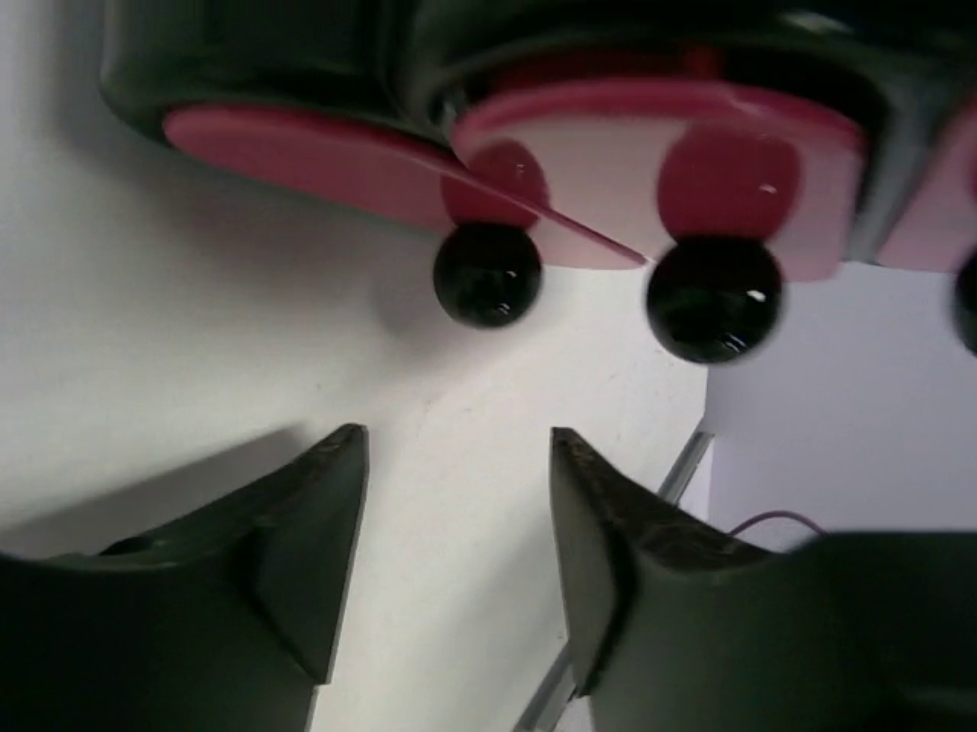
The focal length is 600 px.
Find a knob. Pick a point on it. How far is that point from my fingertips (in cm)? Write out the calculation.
Where the fingertips would meet: pixel (455, 439), depth ≈ 14.9 cm
Knob: pixel (718, 285), depth ≈ 12.5 cm
Ahead = object depth - fingertip depth = 12.5 - 14.9 = -2.4 cm
Right of the fingertips ≈ 5.6 cm
Down from the fingertips ≈ -3.5 cm
Distance = sqrt(ahead^2 + right^2 + down^2) = sqrt((-2.4)^2 + 5.6^2 + (-3.5)^2) = 7.0 cm
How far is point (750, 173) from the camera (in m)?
0.080
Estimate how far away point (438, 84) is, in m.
0.070
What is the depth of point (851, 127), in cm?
6.5
